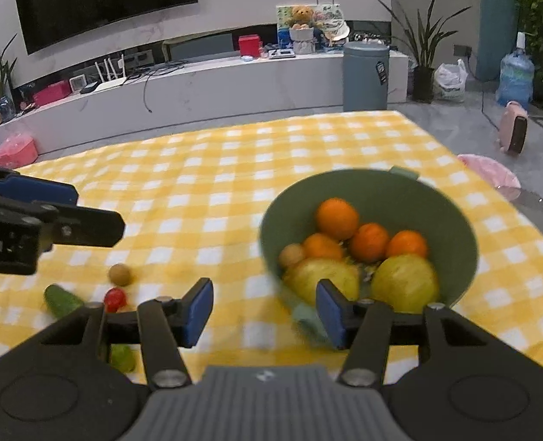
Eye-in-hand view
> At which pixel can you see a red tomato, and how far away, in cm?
[115, 299], 30.8 cm
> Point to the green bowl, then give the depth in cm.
[399, 188], 33.2 cm
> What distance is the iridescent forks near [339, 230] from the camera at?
I don't see any iridescent forks in this image.
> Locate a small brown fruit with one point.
[292, 256]
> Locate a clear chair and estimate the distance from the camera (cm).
I can't see the clear chair here.
